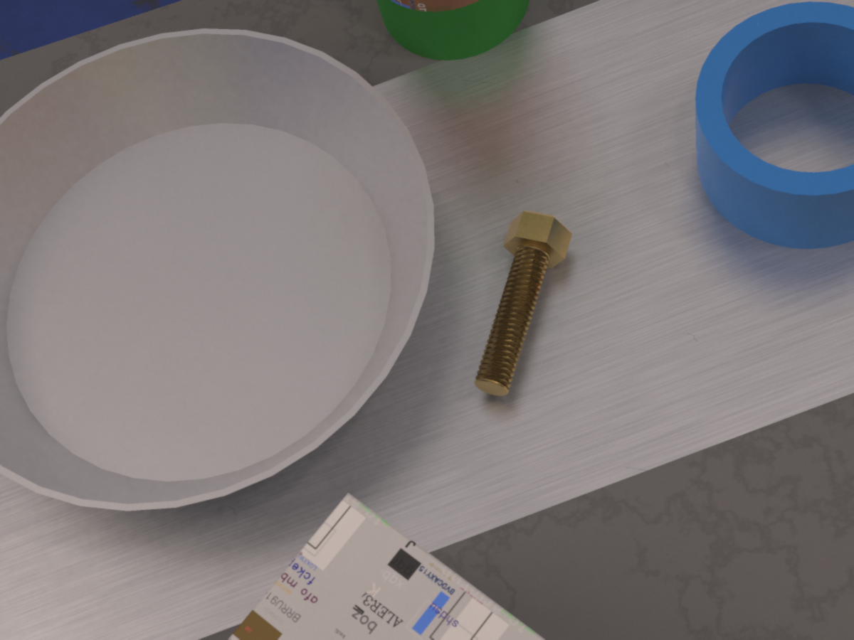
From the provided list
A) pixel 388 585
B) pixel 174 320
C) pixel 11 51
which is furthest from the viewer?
pixel 11 51

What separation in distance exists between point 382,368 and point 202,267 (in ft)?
0.417

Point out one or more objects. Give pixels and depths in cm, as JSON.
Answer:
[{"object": "bolt", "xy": [519, 294], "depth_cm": 67.3}]

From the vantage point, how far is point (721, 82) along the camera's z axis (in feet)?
2.192

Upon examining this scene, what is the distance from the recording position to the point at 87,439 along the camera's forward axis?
69.5cm

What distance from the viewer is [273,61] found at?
0.728 metres

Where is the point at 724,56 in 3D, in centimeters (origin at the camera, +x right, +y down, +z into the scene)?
(13.0, -11.5, 67.3)

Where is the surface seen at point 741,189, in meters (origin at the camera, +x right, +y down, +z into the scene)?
(0.135, -0.056, 0.657)

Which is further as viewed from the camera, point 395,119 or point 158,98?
point 158,98

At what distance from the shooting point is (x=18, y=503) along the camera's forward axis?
692 mm

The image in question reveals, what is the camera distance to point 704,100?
0.666 m

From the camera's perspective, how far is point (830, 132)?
0.703 meters

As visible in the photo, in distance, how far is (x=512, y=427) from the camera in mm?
668

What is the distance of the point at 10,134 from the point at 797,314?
37.5cm

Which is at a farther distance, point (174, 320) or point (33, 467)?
point (174, 320)

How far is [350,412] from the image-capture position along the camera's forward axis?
24.96 inches

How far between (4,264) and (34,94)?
82 millimetres

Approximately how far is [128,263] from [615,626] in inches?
11.30
